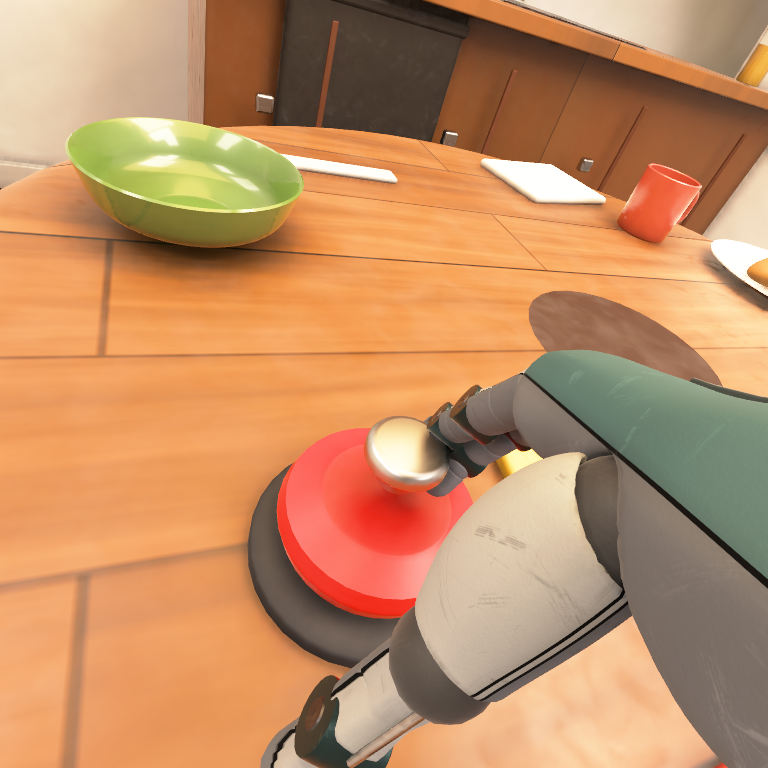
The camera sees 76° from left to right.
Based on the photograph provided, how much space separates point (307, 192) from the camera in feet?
1.820

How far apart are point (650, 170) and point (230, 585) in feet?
2.549

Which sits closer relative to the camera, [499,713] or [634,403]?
[634,403]

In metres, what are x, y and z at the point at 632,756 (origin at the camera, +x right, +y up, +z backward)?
(0.106, -0.159, -0.211)

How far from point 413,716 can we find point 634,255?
2.390ft

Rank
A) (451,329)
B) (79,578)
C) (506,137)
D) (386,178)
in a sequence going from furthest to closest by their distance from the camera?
(506,137)
(386,178)
(451,329)
(79,578)

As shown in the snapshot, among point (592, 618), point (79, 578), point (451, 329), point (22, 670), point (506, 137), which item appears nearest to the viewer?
point (592, 618)

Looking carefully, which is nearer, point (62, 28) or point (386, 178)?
point (386, 178)

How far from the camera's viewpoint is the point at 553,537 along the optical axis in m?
0.078

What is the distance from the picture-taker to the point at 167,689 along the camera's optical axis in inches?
7.29

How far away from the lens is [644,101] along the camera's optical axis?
1496mm

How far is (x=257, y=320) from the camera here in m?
0.362

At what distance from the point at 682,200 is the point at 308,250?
0.569 m

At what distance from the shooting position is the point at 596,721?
21.7 centimetres

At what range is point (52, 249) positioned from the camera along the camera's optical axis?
0.360 m

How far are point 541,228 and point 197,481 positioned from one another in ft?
1.911

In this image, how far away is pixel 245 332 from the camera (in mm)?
348

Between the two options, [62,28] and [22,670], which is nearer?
[22,670]

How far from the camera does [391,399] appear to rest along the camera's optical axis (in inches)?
13.27

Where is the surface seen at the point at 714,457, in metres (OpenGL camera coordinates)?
(0.043, -0.009, -0.064)

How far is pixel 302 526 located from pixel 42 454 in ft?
0.460

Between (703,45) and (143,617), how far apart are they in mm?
3051

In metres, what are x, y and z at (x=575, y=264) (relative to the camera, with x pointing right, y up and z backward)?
(0.236, 0.147, -0.607)
